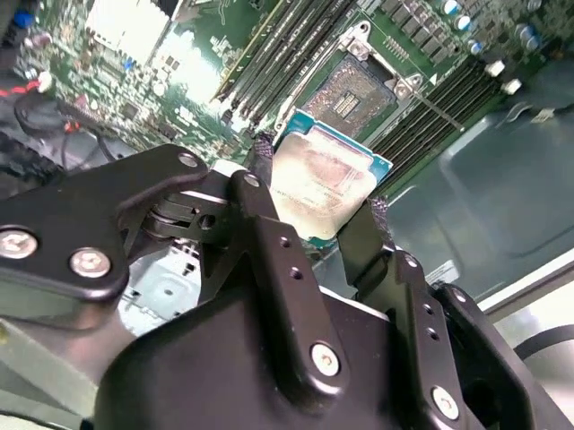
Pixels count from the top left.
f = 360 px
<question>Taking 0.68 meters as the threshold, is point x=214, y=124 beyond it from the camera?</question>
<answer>No</answer>
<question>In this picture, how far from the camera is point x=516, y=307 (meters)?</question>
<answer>0.185 meters</answer>
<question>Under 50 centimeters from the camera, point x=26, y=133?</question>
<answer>Yes</answer>
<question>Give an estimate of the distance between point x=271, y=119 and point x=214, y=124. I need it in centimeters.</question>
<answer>4.7 centimeters</answer>
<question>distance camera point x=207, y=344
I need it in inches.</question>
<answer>2.4 inches</answer>
